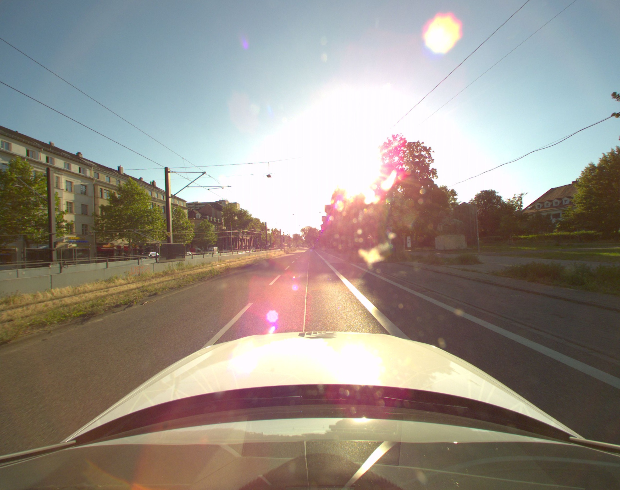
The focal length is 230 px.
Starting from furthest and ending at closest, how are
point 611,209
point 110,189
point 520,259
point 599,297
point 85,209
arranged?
1. point 110,189
2. point 85,209
3. point 611,209
4. point 520,259
5. point 599,297

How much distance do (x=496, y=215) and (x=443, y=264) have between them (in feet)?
182

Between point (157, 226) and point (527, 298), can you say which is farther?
point (157, 226)

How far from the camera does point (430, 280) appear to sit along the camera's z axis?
9.18 metres

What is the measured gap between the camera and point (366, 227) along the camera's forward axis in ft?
107

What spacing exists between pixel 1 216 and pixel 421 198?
158 feet

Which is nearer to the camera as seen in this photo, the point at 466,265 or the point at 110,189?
the point at 466,265

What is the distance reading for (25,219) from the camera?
85.3 feet

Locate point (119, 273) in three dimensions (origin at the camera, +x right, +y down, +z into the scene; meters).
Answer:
(-9.51, 1.43, 11.34)

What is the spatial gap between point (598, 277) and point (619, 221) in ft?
128

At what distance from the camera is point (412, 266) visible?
543 inches

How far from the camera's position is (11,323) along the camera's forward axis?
4234 mm

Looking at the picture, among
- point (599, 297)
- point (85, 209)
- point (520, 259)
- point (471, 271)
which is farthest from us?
point (85, 209)

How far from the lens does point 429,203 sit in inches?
1561

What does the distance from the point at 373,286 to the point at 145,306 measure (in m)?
6.99

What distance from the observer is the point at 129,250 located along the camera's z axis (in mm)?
41350

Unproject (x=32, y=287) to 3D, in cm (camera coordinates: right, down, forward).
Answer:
(-962, 148, 793)

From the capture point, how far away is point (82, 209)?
39819 mm

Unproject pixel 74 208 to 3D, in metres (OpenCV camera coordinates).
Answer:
(-39.57, -5.65, 38.18)

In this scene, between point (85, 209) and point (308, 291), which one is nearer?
point (308, 291)

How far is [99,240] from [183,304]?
4985 cm

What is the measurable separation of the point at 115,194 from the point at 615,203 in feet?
263

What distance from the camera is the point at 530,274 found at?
8034 millimetres
